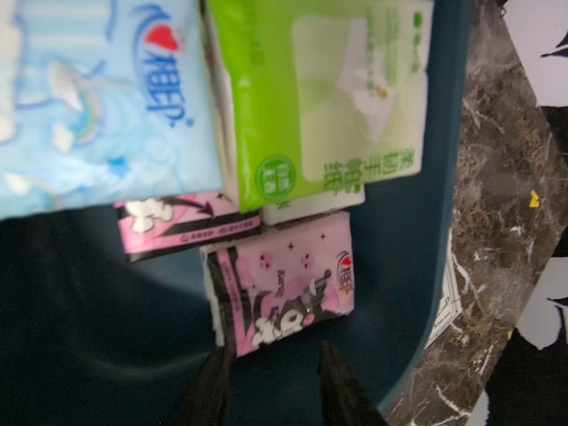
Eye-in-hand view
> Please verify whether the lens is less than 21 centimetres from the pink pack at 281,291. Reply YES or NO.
YES
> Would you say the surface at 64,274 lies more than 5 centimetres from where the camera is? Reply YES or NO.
YES
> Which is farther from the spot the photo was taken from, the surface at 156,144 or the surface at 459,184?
The farther one is the surface at 459,184.
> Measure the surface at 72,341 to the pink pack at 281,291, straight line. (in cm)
Best guess: 8.9 centimetres.
